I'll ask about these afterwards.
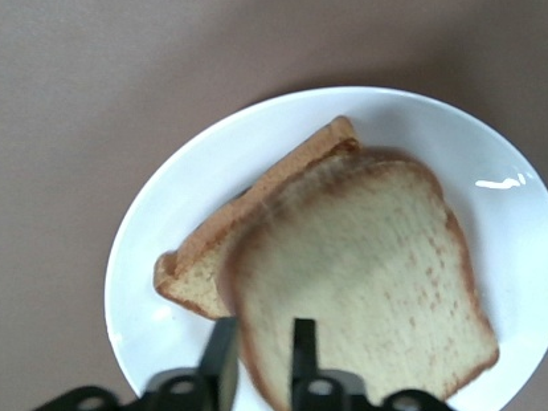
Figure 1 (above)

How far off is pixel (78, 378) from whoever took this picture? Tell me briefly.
30.7cm, roughly.
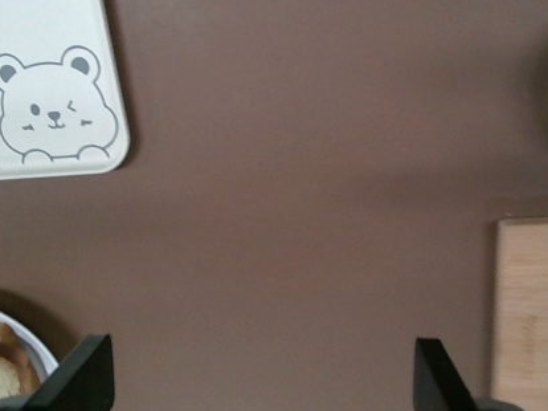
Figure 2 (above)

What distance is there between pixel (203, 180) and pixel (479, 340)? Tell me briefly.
Just about 29.8cm.
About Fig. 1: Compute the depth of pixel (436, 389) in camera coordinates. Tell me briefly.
Roughly 24.1cm.
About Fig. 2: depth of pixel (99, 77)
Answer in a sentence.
Pixel (99, 77) sits about 45.0cm away.
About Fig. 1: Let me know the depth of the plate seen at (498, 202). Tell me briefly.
Around 23.6cm.
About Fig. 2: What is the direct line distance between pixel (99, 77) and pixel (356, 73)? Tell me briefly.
Close to 22.4cm.
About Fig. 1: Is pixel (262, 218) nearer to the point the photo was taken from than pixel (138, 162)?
yes
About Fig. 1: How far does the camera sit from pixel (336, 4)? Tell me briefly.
Approximately 22.3cm.
